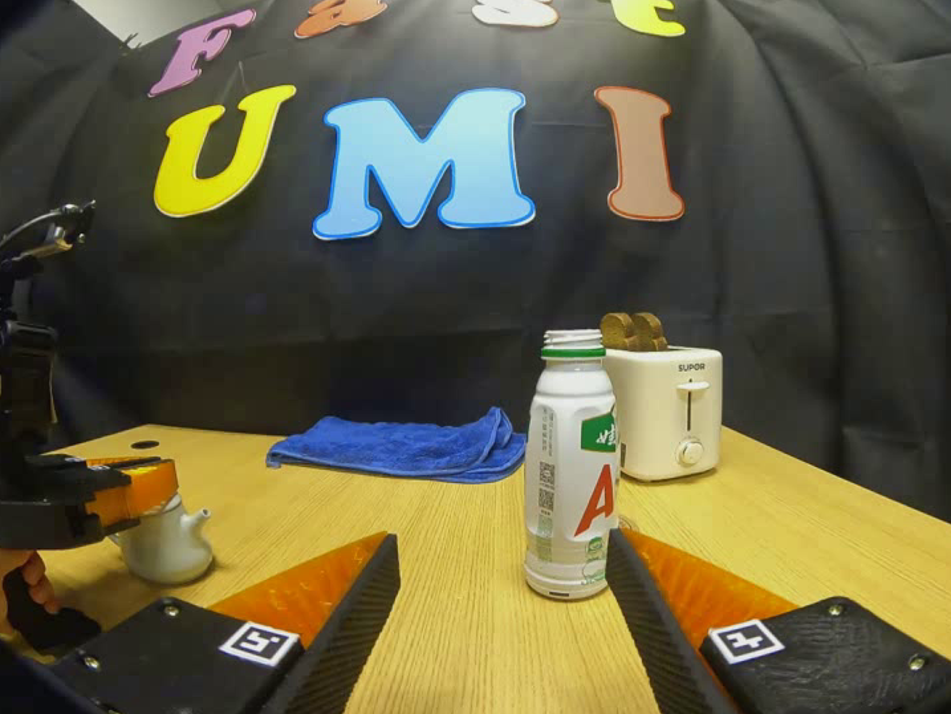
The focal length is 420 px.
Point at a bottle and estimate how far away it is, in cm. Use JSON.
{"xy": [573, 408], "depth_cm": 24.5}
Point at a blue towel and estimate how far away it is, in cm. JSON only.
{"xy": [462, 454], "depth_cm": 50.3}
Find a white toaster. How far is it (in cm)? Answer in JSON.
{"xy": [667, 381], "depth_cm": 42.9}
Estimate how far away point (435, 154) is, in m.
0.602
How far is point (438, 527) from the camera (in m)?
0.367
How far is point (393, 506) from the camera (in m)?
0.409
